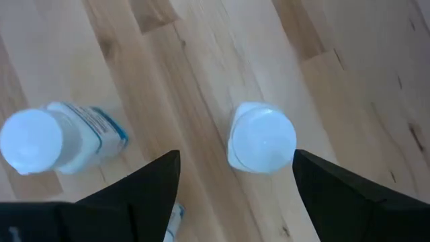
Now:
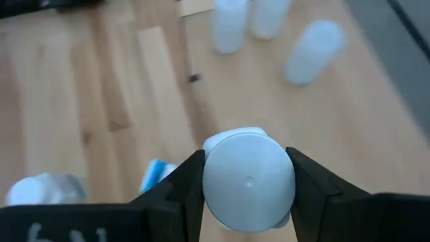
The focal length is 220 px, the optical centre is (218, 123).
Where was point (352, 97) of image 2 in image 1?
out of view
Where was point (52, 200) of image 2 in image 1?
[80, 147]
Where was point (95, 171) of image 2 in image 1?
[134, 99]
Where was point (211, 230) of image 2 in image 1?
hidden
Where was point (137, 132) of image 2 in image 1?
[188, 28]
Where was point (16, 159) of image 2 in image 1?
[7, 91]
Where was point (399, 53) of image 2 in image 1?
out of view
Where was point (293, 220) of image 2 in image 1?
on the gripper
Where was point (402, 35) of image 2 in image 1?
out of view
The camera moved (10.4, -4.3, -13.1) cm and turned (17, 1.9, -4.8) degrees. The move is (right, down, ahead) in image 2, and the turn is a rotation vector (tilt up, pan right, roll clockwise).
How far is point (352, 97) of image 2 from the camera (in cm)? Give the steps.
Same point in image 1: out of view, so can't triangulate
Depth: about 38.9 cm
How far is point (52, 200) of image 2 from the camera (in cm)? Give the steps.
Same point in image 1: (80, 147)
Lens distortion: small
With the camera's turn undone = (80, 147) rotated by (-17, -1.9, 4.8) degrees = (54, 205)
Disparity in y = 205 - 200 = 5 px, too small to triangulate
Depth: about 25.6 cm
